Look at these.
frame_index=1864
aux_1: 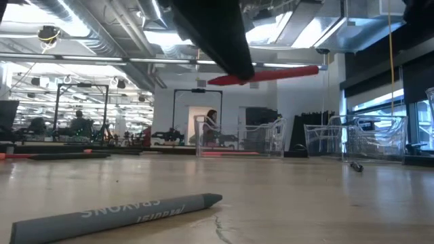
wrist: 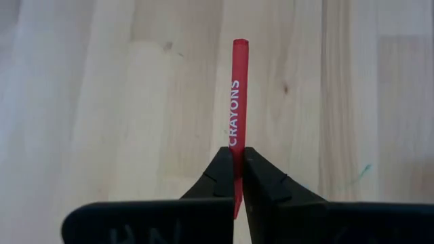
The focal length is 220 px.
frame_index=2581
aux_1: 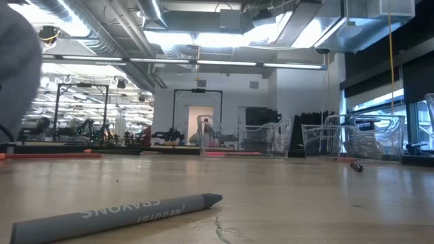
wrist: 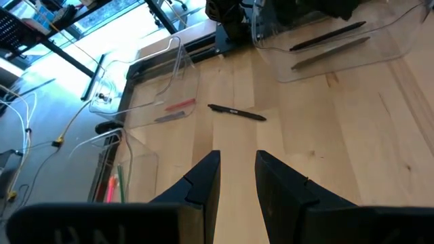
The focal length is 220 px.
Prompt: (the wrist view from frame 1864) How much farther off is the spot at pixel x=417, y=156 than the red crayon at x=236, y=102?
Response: Close to 7.0 cm.

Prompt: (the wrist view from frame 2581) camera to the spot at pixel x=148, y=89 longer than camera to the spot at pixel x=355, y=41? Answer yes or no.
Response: Yes.

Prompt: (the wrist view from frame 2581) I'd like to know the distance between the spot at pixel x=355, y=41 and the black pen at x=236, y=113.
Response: Just about 26.5 cm.

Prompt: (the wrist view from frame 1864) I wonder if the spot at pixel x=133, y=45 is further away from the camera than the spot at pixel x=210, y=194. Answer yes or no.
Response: Yes.

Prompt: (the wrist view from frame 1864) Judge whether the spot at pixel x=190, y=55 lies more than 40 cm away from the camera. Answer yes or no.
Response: No.

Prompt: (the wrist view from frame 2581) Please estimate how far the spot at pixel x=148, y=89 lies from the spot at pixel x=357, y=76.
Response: They're about 52.5 cm apart.

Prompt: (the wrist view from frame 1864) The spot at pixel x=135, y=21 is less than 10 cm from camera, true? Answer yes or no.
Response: No.

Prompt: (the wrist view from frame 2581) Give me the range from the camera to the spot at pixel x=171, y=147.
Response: The spot at pixel x=171, y=147 sits about 50.0 cm away.

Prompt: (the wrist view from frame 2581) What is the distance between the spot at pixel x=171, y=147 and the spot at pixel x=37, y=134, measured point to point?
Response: Best guess: 334.8 cm.

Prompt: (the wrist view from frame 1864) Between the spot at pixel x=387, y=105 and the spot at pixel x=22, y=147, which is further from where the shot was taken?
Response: The spot at pixel x=22, y=147 is further away.

